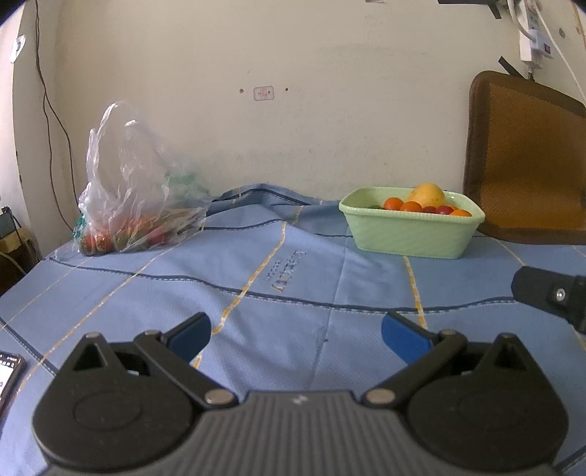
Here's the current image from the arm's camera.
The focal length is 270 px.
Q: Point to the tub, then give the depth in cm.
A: 410,234, 28.0cm
